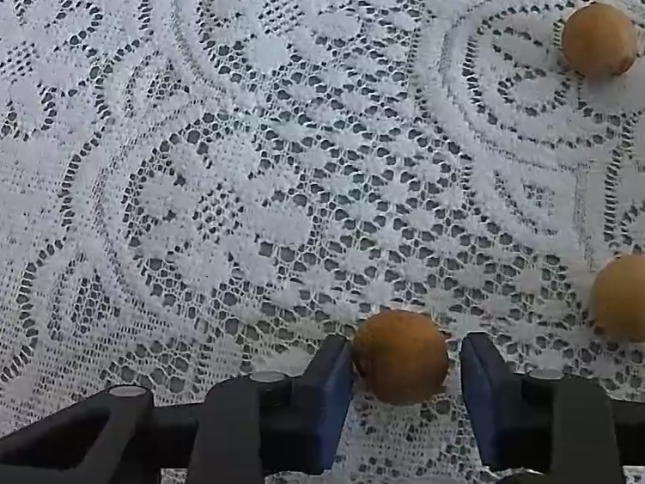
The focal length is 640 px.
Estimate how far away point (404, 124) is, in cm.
20.4
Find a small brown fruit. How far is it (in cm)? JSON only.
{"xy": [401, 361], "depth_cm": 15.5}
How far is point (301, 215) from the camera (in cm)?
18.8
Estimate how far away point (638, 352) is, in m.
0.187
